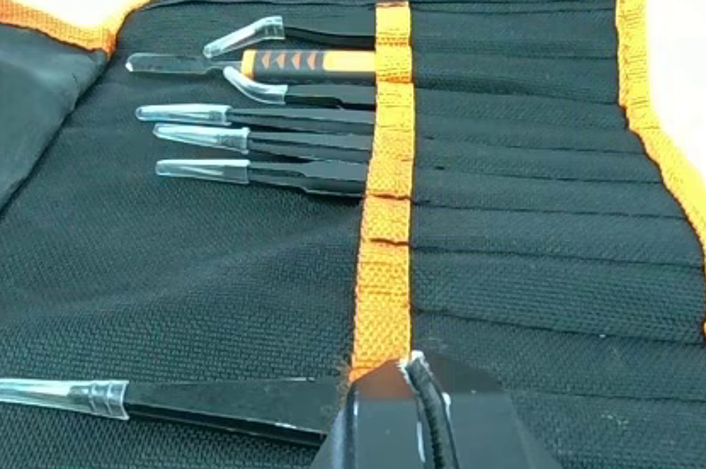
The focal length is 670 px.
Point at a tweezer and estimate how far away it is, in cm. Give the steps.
Position in the image: (296, 145)
Edge pixels: (156, 136), (370, 149)
Apparent size = sqrt((370 - 156)^2 + (149 - 136)^2) = 214 px
Physical size ≈ 5.6 cm
Depth = focal length * physical size / apparent size = 670 * 5.6 / 214 = 17.5 cm
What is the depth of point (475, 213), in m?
0.149
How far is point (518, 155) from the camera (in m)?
0.166
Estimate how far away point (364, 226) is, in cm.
14.4
